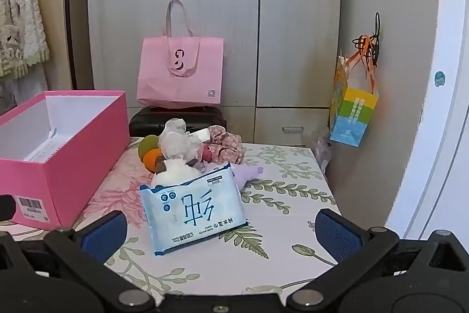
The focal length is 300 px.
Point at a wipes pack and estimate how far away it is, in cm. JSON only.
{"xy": [194, 208], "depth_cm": 34.4}
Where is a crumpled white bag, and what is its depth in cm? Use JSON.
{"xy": [176, 139], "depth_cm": 42.7}
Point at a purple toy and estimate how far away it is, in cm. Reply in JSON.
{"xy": [249, 173], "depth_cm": 44.4}
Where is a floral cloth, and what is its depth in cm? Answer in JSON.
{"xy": [225, 147], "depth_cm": 52.4}
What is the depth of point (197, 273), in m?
0.31
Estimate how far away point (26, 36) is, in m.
1.01
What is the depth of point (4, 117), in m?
0.42
